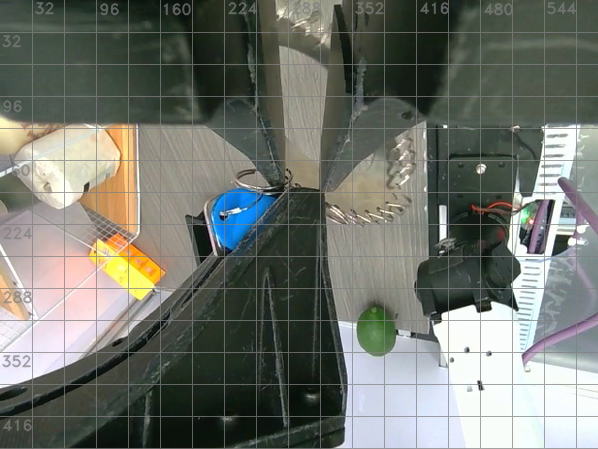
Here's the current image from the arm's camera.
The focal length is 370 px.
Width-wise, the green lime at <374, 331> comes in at 6 centimeters.
